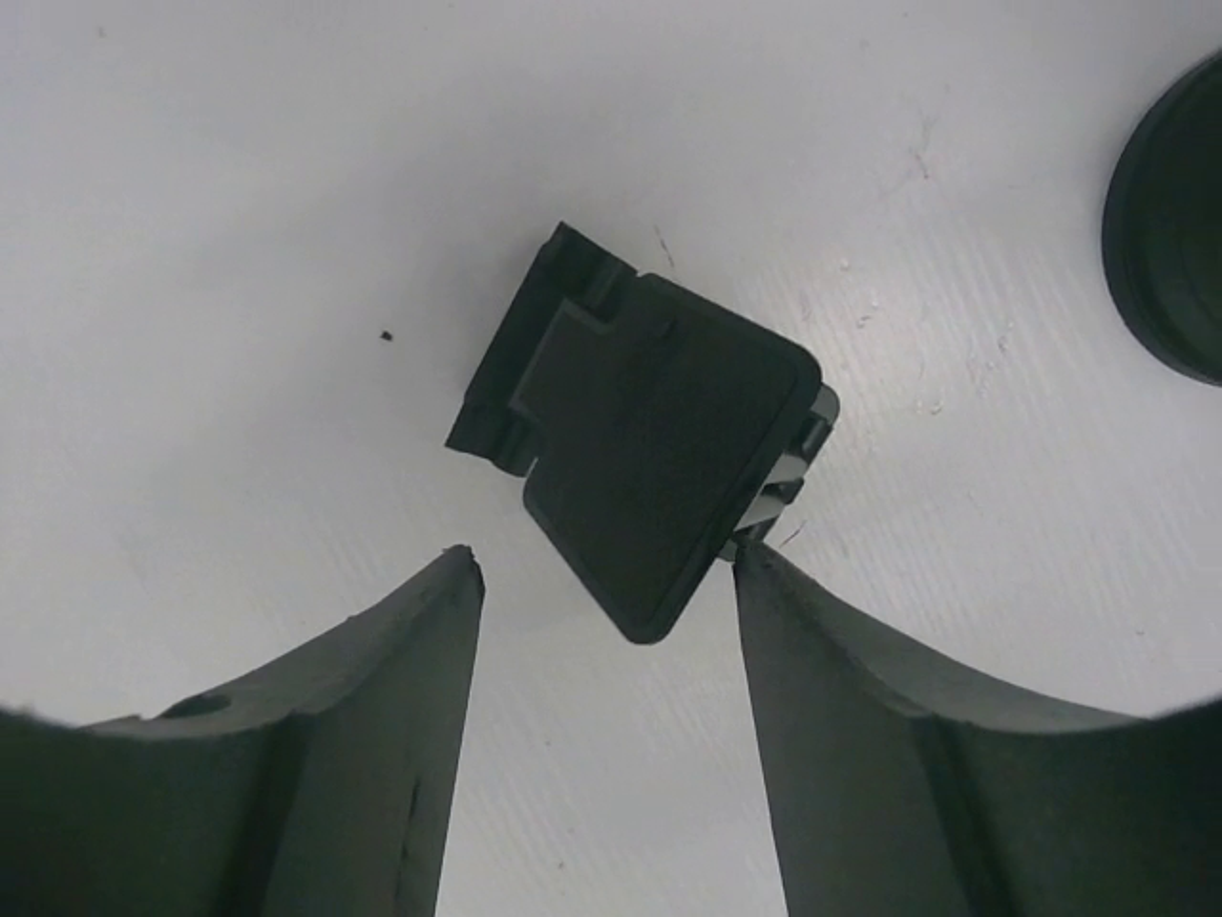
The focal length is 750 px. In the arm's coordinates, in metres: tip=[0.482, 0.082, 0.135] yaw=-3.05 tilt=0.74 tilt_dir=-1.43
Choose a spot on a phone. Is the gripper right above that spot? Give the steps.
Phone: at (659, 449)
Spot straight below the gripper: (609, 541)
Error right in the image ≈ 0.011 m
Error up in the image ≈ 0.019 m
Image right, in the arm's axes = (cos(yaw), sin(yaw)) = (cos(-3.05), sin(-3.05)) = (-0.996, -0.091)
Image up, in the arm's axes = (-sin(yaw), cos(yaw)) = (0.091, -0.996)
Move = error right × image right + error up × image up = 0.011 × (-0.996, -0.091) + 0.019 × (0.091, -0.996) = (-0.009, -0.020) m
Target = tip + move = (0.482, 0.082) + (-0.009, -0.020) = (0.473, 0.062) m
Distance to move = √((-0.009)² + (-0.020)²) = 0.022 m
Lined up (within 0.02 m)? 0.022 ≥ 0.02, so no
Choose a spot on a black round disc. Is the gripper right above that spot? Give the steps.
Black round disc: at (1169, 220)
Spot straight below the gripper: (609, 541)
Error right in the image ≈ 0.169 m
Error up in the image ≈ 0.082 m
Image right, in the arm's axes = (cos(yaw), sin(yaw)) = (cos(-3.05), sin(-3.05)) = (-0.996, -0.091)
Image up, in the arm's axes = (-sin(yaw), cos(yaw)) = (0.091, -0.996)
Move = error right × image right + error up × image up = 0.169 × (-0.996, -0.091) + 0.082 × (0.091, -0.996) = (-0.161, -0.097) m
Target = tip + move = (0.482, 0.082) + (-0.161, -0.097) = (0.321, -0.015) m
Distance to move = √((-0.161)² + (-0.097)²) = 0.188 m
Lined up (within 0.02 m)? 0.188 ≥ 0.02, so no
